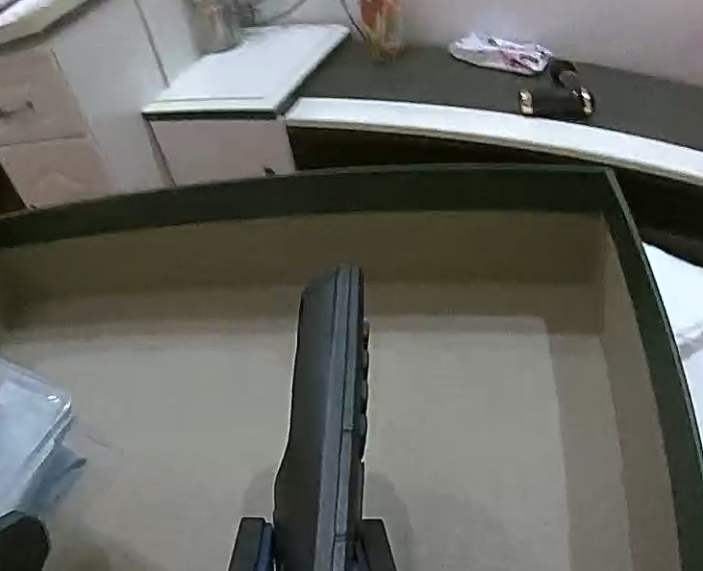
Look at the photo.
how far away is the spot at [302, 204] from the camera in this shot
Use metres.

0.227 metres or so.

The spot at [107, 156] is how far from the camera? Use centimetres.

Approximately 104.5 centimetres.

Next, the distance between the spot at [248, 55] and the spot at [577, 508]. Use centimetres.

Straight line: 120.7 centimetres.

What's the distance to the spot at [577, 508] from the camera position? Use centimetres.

Estimated at 16.8 centimetres.

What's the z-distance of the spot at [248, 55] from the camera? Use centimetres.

Close to 119.5 centimetres.

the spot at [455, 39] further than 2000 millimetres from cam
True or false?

false

